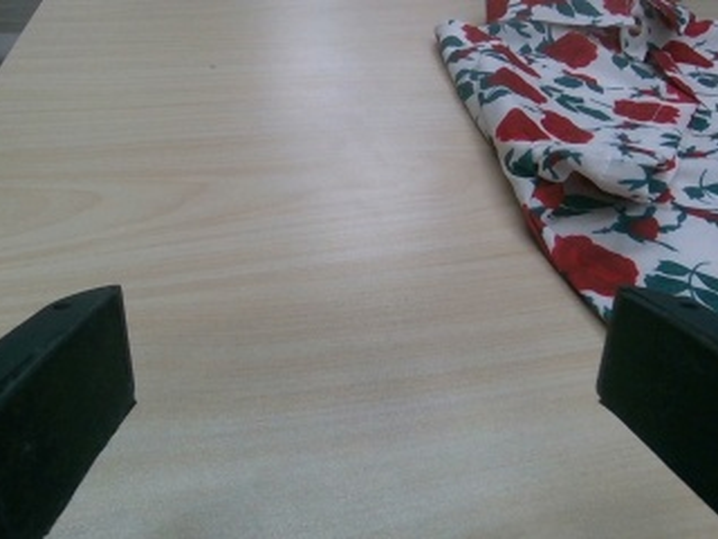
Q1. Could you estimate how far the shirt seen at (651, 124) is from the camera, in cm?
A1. 26.3 cm

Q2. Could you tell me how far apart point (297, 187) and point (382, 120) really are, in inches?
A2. 3.0 in

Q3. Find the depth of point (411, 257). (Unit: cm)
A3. 18.3 cm

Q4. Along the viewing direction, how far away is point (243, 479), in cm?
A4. 11.8 cm

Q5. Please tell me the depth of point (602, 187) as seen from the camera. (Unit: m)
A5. 0.186 m

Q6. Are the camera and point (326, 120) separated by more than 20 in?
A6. nope

